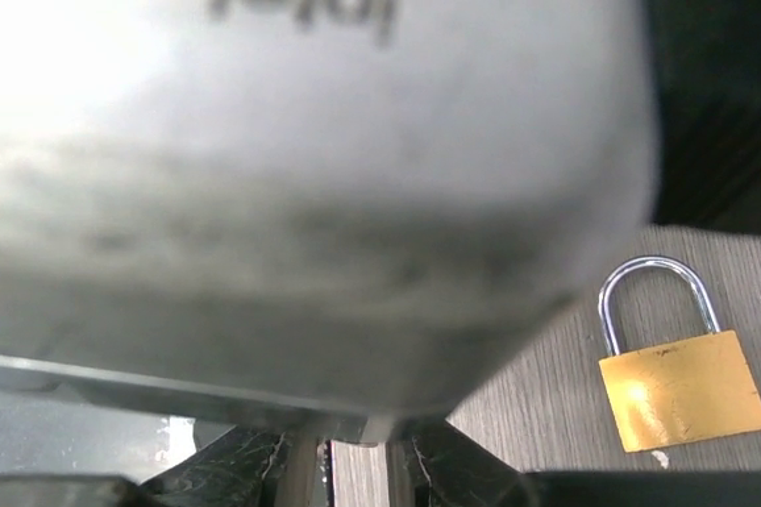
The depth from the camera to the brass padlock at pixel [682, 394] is 28.3 cm.
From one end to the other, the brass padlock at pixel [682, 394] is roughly 10.1 cm.
